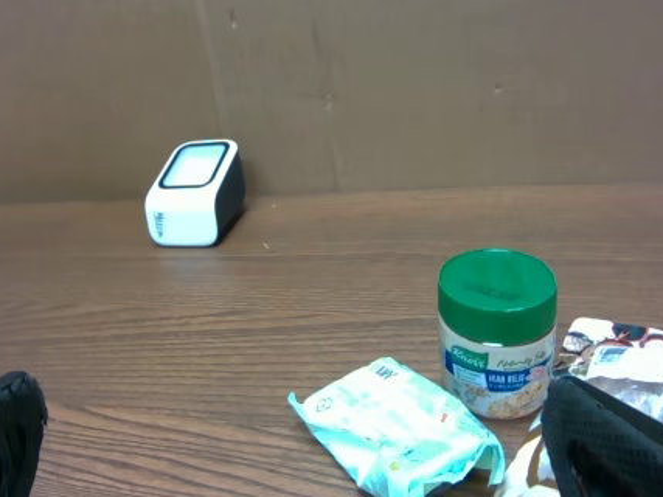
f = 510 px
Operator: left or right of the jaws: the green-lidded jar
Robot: right
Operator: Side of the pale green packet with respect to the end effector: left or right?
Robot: right
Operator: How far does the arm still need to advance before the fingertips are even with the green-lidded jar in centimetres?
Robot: 15.8
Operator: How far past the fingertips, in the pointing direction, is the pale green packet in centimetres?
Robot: 13.3
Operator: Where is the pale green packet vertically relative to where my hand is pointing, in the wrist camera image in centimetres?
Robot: down 15.3
